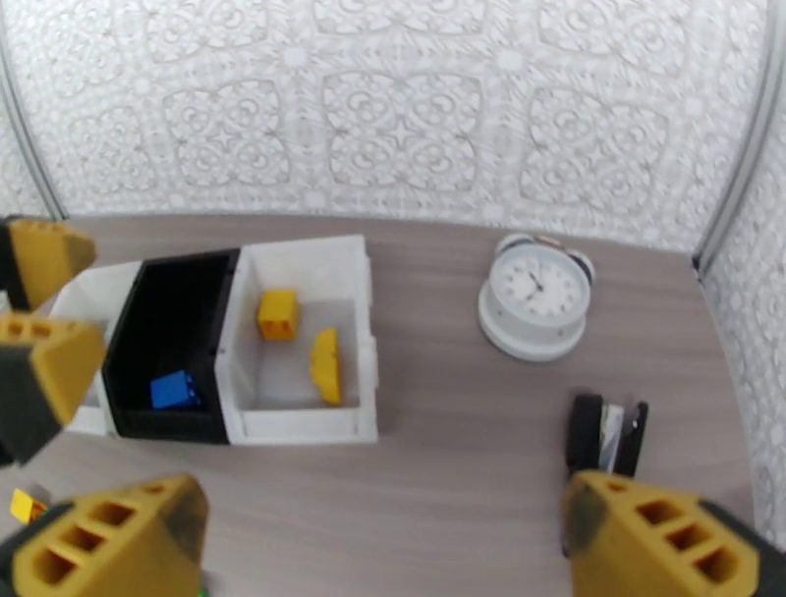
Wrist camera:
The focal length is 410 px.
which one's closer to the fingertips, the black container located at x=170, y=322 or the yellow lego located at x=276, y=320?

yellow lego

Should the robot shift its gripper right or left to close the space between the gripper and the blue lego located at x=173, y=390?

left

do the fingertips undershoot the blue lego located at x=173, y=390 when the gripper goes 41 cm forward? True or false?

False

